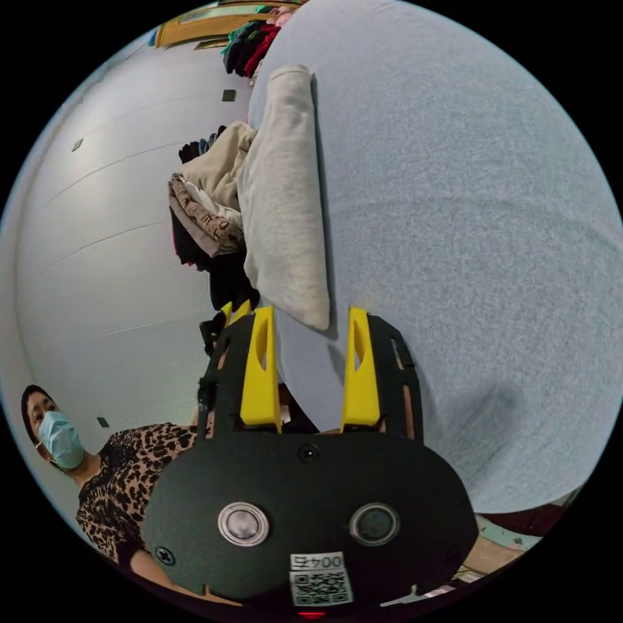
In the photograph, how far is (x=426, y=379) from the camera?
0.429ft

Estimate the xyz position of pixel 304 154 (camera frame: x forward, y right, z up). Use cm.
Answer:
(16.8, -0.9, 20.0)

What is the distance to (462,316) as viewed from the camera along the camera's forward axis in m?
0.097

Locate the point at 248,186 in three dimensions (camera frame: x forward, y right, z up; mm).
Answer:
(345, -149, 310)

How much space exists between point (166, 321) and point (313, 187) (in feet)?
3.980

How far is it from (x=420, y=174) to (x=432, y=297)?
93 mm

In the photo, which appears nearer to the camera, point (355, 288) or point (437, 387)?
point (437, 387)

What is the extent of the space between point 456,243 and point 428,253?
2.3 centimetres

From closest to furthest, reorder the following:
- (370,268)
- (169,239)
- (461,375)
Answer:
(461,375) < (370,268) < (169,239)

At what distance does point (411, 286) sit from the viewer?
0.131m

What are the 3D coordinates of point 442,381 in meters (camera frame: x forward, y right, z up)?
(0.116, 0.105, -0.051)

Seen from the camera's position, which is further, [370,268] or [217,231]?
[217,231]

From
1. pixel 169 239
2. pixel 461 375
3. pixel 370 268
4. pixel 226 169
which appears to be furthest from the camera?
pixel 169 239

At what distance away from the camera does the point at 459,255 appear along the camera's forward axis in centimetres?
8.9

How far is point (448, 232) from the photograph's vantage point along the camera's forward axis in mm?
92

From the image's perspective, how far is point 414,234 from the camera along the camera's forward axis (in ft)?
0.381

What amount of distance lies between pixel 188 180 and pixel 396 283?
772 millimetres

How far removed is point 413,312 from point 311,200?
16.9 cm

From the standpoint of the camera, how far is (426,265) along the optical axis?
4.52 inches

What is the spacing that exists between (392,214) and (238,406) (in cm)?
16.9

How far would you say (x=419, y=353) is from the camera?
5.29 inches

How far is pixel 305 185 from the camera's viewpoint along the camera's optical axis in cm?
18.2

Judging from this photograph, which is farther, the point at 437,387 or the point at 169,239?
the point at 169,239
